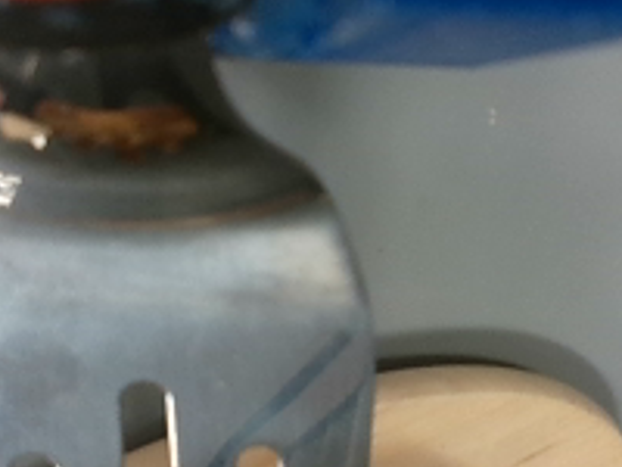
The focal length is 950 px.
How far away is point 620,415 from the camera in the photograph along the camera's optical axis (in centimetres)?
21.6

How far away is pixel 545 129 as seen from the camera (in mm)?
167

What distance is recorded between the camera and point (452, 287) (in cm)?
18.0

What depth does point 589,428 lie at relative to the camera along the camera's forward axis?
18.5cm

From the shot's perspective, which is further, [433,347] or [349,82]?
[433,347]

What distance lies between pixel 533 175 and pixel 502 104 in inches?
0.68

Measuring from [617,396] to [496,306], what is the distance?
4.7 centimetres

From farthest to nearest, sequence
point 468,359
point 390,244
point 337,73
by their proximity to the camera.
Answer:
point 468,359, point 390,244, point 337,73

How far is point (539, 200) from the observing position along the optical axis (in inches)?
6.90

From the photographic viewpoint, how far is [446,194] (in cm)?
16.8

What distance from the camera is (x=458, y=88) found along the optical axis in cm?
15.8

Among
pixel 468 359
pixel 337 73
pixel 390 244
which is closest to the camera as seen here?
pixel 337 73

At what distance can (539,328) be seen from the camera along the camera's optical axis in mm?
193

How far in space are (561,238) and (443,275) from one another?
0.025 metres

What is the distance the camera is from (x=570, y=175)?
0.572 ft

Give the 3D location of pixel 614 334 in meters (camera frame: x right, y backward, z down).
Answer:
(0.065, -0.201, 0.022)

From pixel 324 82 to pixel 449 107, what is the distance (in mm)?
23

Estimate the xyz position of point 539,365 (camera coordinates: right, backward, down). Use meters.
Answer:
(0.048, -0.199, 0.028)

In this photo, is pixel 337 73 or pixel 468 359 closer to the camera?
pixel 337 73

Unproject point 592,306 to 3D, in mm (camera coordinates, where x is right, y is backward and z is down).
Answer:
(58, -194, 15)

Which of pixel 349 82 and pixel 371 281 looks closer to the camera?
pixel 349 82

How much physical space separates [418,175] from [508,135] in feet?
0.058

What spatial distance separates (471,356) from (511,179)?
4.1 cm
